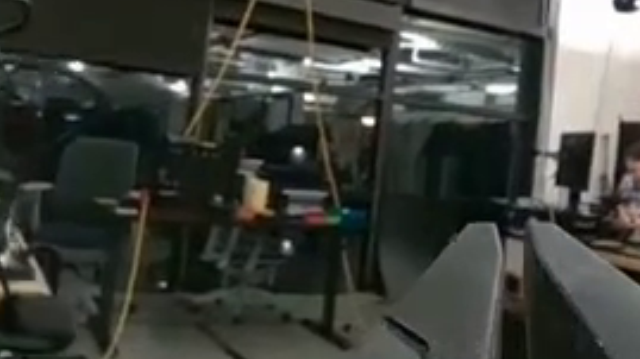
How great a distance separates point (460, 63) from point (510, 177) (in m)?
0.840

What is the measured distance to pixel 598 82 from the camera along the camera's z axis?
16.468 ft

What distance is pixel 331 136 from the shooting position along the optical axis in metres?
4.897

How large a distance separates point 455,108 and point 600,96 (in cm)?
98.8

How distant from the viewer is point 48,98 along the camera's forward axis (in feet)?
14.216

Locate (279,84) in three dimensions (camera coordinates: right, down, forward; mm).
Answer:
(-227, -581, 4826)

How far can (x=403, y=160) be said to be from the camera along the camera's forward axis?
5000 millimetres

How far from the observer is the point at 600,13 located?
5071mm

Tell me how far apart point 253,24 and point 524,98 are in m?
1.888

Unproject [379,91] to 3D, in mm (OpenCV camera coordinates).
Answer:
(393, -566, 4997)

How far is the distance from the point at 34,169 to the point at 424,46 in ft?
7.936

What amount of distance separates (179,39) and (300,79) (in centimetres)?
74.2

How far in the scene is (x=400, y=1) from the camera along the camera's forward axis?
5.060 metres

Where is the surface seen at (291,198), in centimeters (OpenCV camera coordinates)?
(-13.2, 9.6, 419.9)

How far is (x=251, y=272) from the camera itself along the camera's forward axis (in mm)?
4516

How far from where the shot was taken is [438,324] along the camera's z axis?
2.94 inches

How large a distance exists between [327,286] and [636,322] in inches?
178.68

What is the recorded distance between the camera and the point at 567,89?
5074 mm
